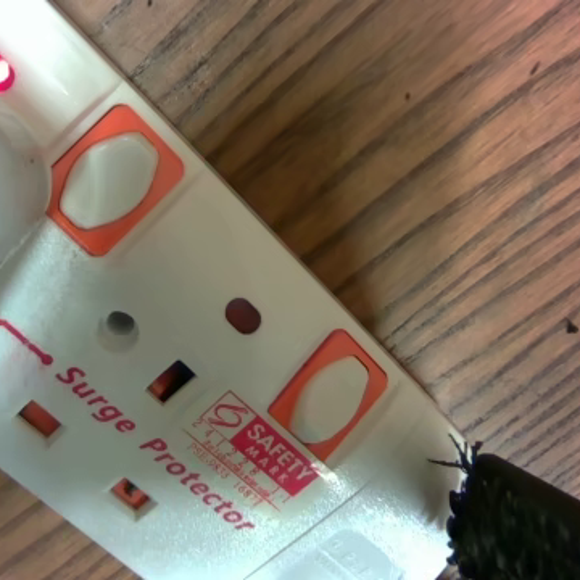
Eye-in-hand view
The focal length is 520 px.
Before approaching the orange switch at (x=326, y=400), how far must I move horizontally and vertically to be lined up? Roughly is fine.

right: 21 mm and up: 13 mm

